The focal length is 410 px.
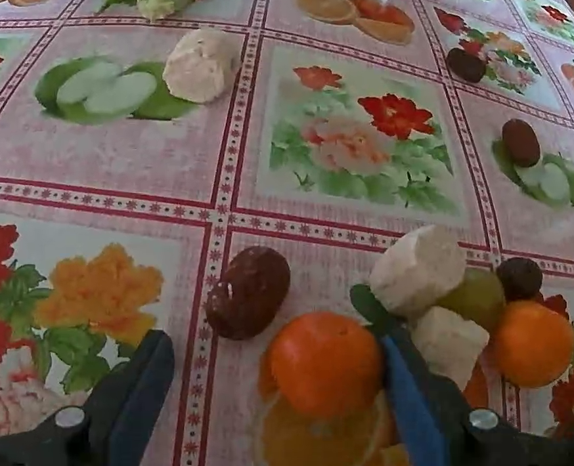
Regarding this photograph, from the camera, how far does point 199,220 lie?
147 millimetres

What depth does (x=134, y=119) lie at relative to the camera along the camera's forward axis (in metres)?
0.164

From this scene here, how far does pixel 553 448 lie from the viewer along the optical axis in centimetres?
6.7

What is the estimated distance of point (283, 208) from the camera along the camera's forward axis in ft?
0.514

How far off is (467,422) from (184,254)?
4.16 inches

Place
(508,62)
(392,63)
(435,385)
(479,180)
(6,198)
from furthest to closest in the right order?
(508,62) → (392,63) → (479,180) → (6,198) → (435,385)

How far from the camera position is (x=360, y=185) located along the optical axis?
170 millimetres

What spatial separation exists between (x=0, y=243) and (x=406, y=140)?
18.6 centimetres

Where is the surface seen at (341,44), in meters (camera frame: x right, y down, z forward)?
(0.033, -0.112, 0.221)

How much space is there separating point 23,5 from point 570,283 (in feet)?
1.220

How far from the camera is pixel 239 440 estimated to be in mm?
114

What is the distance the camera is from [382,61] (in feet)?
0.724

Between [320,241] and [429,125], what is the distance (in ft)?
0.328

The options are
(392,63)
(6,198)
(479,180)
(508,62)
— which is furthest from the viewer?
(508,62)

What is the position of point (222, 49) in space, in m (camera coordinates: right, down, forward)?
(-0.027, -0.078, 0.157)

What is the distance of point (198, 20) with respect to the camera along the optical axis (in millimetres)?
208

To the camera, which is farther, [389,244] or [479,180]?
[479,180]

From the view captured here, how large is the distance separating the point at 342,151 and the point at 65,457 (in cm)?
15.7

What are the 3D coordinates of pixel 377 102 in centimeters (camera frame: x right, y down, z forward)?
(4.7, -6.8, 20.0)

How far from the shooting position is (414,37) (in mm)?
246

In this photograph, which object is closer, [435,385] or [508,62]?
[435,385]

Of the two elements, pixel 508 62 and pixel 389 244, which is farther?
pixel 508 62

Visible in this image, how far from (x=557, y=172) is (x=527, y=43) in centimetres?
16.3
